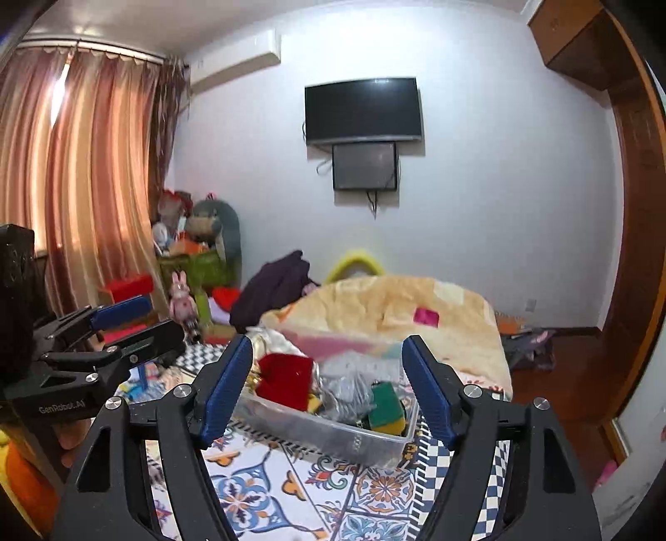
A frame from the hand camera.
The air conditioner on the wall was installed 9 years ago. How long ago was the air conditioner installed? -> The air conditioner was installed 9 years ago.
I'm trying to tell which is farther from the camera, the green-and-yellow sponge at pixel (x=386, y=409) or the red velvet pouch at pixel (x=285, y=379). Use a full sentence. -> Of the two, the green-and-yellow sponge at pixel (x=386, y=409) and the red velvet pouch at pixel (x=285, y=379), the farther is the red velvet pouch.
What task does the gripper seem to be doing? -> Sorting items in a plastic bin
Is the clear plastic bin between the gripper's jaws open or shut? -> Open
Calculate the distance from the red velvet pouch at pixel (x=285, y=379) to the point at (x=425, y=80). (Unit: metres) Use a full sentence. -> The estimated distance from the point at (x=425, y=80) to the red velvet pouch at pixel (x=285, y=379) is 1.8 m.
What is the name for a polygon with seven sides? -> A polygon with seven sides is called a heptagon.
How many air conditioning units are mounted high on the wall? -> There is one air conditioning unit on the wall.
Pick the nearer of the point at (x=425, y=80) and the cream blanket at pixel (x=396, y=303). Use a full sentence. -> Out of the point at (x=425, y=80) and the cream blanket at pixel (x=396, y=303), closest to the camera is the cream blanket at pixel (x=396, y=303).
